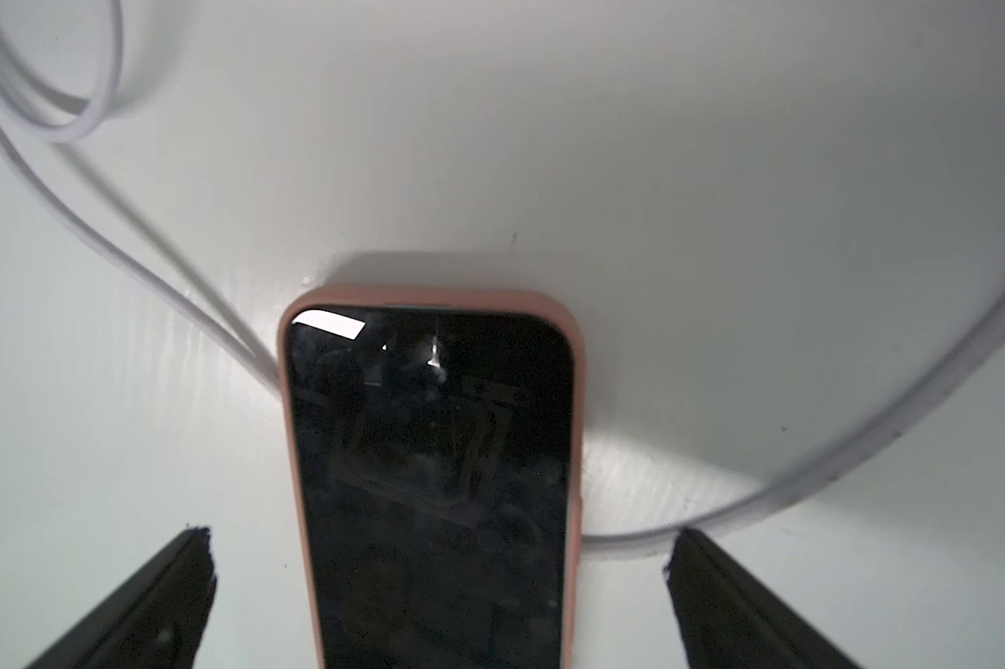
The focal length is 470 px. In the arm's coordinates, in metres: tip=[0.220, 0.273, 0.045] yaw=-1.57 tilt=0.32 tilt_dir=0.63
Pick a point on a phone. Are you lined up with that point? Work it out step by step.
Phone: pixel (432, 385)
Where the gripper would land: (460, 484)
Error right in the image ≈ -0.007 m
Error up in the image ≈ 0.024 m
Image right, in the arm's axes = (cos(yaw), sin(yaw)) = (cos(-1.57), sin(-1.57)) = (0.001, -1.000)
Image up, in the arm's axes = (-sin(yaw), cos(yaw)) = (1.000, 0.001)
Move = error right * image right + error up * image up = -0.007 * (0.001, -1.000) + 0.024 * (1.000, 0.001) = (0.024, 0.007) m
New position = tip + move = (0.220, 0.273) + (0.024, 0.007) = (0.244, 0.280) m
Length of the move = sqrt(0.024^2 + 0.007^2) = 0.025 m
Lined up (within 0.02 m)? 0.025 >= 0.02, so no
